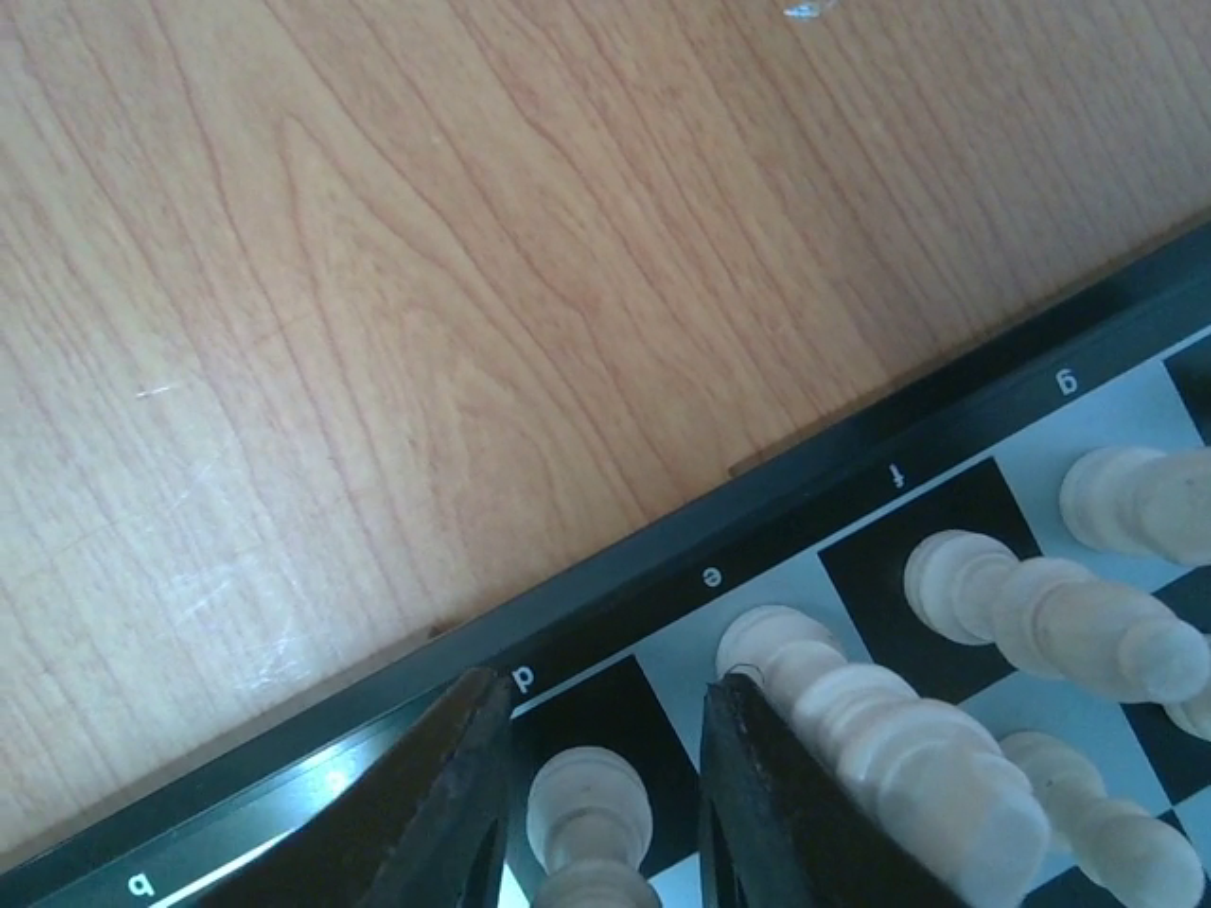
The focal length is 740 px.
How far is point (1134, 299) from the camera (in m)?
0.117
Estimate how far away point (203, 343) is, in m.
0.124
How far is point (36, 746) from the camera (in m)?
0.123
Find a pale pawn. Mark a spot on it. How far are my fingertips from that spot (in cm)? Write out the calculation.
Where the fingertips would meet: at (614, 715), depth ≈ 9.5 cm
Pale pawn: at (1062, 623), depth ≈ 8.1 cm
Ahead = object depth − fingertip depth = 8.1 − 9.5 = -1.4 cm
Right of the fingertips ≈ 4.9 cm
Down from the fingertips ≈ -1.5 cm
Distance = √(ahead² + right² + down²) = √((-1.4)² + 4.9² + (-1.5)²) = 5.3 cm
